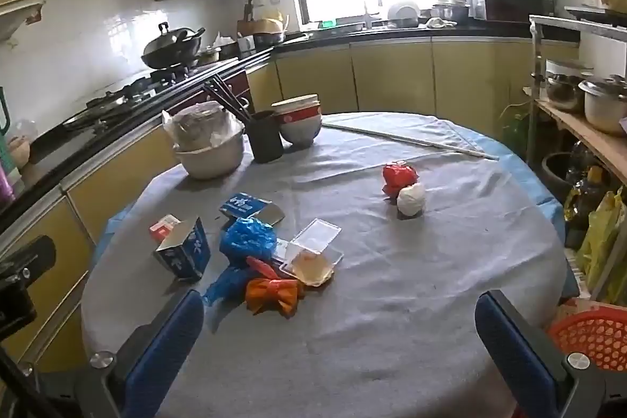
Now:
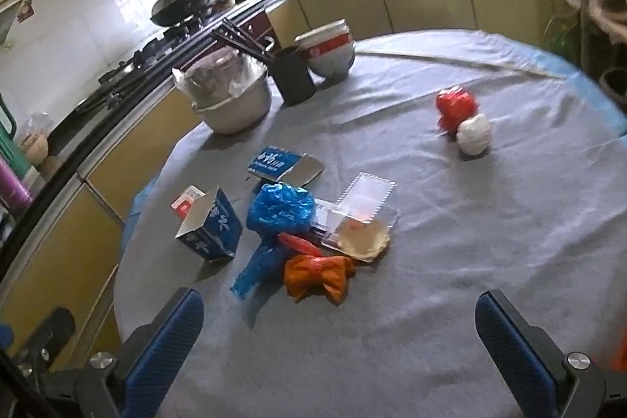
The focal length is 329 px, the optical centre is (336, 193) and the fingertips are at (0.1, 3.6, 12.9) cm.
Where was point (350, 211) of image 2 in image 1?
[305, 246]
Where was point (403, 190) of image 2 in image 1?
[348, 239]
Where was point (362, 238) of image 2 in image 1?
[312, 269]
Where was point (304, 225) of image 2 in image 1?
[267, 253]
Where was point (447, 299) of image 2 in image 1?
[377, 318]
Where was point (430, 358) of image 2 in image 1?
[361, 360]
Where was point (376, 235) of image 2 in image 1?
[323, 268]
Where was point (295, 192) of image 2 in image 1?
[263, 226]
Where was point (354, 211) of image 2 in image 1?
[308, 247]
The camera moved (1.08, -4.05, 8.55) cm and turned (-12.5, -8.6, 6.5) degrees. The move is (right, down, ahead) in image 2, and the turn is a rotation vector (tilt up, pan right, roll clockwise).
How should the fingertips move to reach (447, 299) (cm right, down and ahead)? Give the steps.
In image 1: (377, 318)
Lens distortion: small
Without the rotation = (377, 318) rotated by (12.5, 8.6, -6.5) degrees = (435, 236)
Disparity in y = 236 - 299 = -63 px
Pixels from centre = 236 - 193 = 43 px
Depth = (focal length · move down - pixels from centre · move ahead) / disparity = (329 · (-4.05) - 43 · 8.55) / (-63) = (-1332.45 - 367.65) / (-63) = -1700.1 / (-63) = 27.0 cm
Right of the camera ≈ 10.0 cm
Down from the camera ≈ 9.4 cm
Offset = (right, down, depth) - fingertips = (10.0, 9.4, 27.0) - (0.1, 3.6, 12.9) = (9.9, 5.8, 14.1) cm
Would closing now pinch that exact spot? no
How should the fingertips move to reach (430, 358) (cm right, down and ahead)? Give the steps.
In image 1: (361, 360)
Lens distortion: large, but it has little effect on this depth
Without the rotation = (361, 360) rotated by (12.5, 8.6, -6.5) degrees = (422, 274)
Disparity in y = 274 - 358 = -84 px
Pixels from centre = 274 - 193 = 81 px
Depth = (focal length · move down - pixels from centre · move ahead) / disparity = (329 · (-4.05) - 81 · 8.55) / (-84) = (-1332.45 - 692.55) / (-84) = -2025 / (-84) = 24.1 cm
Right of the camera ≈ 7.8 cm
Down from the camera ≈ 13.8 cm
Offset = (right, down, depth) - fingertips = (7.8, 13.8, 24.1) - (0.1, 3.6, 12.9) = (7.7, 10.2, 11.2) cm
Would closing now pinch that exact spot? no
